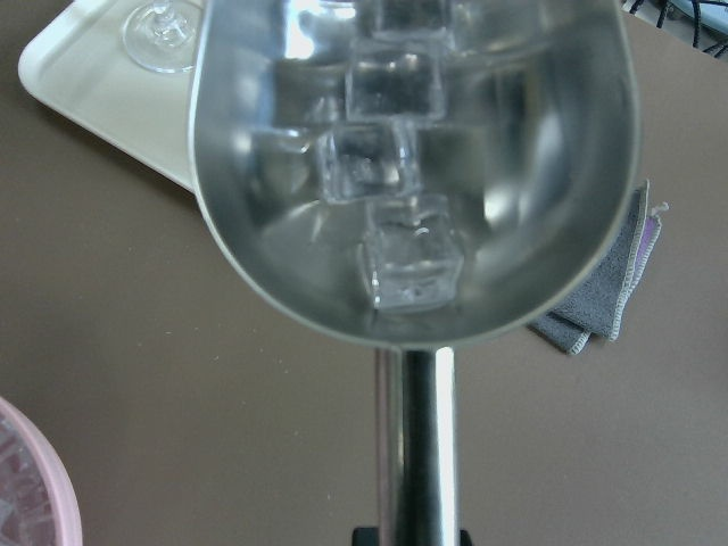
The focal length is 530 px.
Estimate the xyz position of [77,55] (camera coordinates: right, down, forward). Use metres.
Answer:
(-0.213, -0.160, 0.389)

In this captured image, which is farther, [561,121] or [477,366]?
[477,366]

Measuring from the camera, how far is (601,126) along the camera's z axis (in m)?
0.135

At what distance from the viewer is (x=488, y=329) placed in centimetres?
11.2

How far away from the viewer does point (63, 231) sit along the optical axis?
35.3cm

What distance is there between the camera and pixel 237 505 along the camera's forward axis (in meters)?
0.313

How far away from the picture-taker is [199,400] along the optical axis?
1.082 ft

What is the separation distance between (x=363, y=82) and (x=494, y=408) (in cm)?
27.4

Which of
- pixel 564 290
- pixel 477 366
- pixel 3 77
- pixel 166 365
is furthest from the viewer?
pixel 3 77

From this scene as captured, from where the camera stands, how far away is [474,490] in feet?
1.094

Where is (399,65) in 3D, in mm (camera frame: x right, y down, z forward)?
(9, -52, 132)

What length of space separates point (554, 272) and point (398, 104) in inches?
2.18

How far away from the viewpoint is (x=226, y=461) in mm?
320

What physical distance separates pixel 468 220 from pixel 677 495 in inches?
13.01

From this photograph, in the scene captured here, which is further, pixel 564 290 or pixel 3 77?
pixel 3 77

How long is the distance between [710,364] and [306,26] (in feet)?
1.260

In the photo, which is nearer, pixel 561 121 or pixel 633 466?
pixel 561 121

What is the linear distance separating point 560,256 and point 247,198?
7.4 centimetres

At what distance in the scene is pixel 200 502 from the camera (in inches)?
12.27

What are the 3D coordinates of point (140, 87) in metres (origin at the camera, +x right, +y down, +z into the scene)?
(-0.166, -0.136, 0.387)

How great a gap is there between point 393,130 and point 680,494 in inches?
13.79

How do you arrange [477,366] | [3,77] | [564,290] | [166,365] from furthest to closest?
[3,77], [477,366], [166,365], [564,290]

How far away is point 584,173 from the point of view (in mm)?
125
